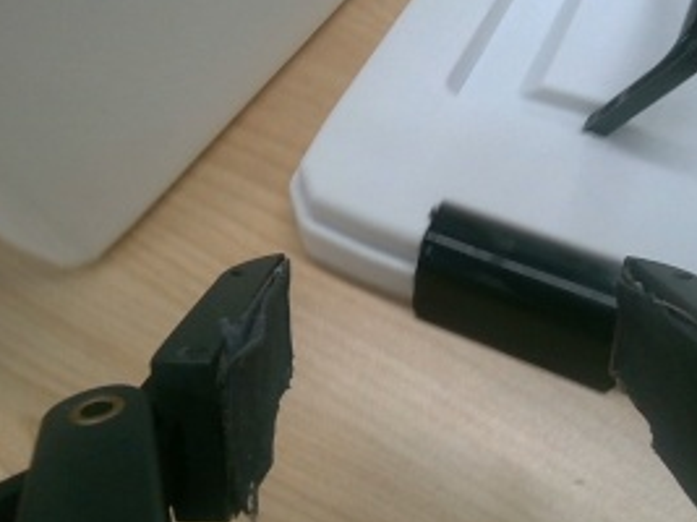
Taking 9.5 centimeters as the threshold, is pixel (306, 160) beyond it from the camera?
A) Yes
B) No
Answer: A)
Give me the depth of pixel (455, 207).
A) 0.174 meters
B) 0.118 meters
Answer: A)
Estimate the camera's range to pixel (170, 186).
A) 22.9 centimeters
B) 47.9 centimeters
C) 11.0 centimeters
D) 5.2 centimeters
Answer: A)
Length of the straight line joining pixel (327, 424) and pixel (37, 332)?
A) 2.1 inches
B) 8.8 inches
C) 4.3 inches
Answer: C)
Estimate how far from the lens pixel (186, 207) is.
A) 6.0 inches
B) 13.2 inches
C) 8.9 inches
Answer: C)
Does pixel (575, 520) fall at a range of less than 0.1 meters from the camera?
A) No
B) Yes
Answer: A)
